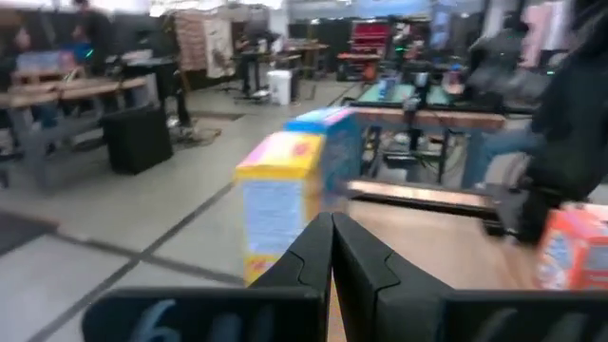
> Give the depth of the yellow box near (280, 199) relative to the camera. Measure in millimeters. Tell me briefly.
Estimated at 170 mm.
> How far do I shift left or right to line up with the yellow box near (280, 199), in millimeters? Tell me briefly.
Roughly 24 mm to the left.
